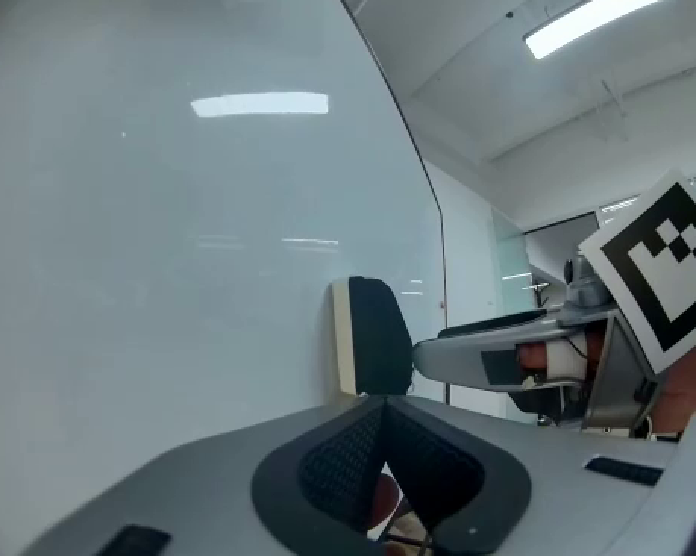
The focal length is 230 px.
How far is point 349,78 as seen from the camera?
27.6 centimetres

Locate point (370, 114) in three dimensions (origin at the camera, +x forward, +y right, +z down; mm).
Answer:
(340, 29, -277)

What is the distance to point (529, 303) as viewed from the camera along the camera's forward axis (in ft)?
7.566

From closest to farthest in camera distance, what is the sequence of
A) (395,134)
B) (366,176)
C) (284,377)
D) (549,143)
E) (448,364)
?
(448,364) → (284,377) → (366,176) → (395,134) → (549,143)

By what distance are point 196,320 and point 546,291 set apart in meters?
3.848

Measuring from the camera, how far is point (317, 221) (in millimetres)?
210

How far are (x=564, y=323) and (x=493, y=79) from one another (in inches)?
105.44

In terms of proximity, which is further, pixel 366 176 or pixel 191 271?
pixel 366 176

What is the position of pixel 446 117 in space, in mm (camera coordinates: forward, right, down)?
(2048, 1003, -1784)

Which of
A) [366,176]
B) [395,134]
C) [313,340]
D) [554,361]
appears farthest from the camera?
[395,134]

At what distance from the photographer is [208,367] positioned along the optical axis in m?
0.117

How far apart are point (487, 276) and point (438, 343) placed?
1.975 m

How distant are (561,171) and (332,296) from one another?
3286 mm

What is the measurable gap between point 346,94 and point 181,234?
0.288m

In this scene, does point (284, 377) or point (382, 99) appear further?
point (382, 99)

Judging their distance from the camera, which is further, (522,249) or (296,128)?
(522,249)

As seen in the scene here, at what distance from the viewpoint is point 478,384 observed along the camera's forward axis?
0.120 meters

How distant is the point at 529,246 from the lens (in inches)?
98.26

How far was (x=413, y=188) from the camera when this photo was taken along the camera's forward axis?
560 mm

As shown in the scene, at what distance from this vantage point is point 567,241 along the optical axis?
7.122 ft

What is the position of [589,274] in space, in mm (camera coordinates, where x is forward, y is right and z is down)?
(94, 148, -3)

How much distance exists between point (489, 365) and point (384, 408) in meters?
0.072

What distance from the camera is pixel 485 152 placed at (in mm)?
2412
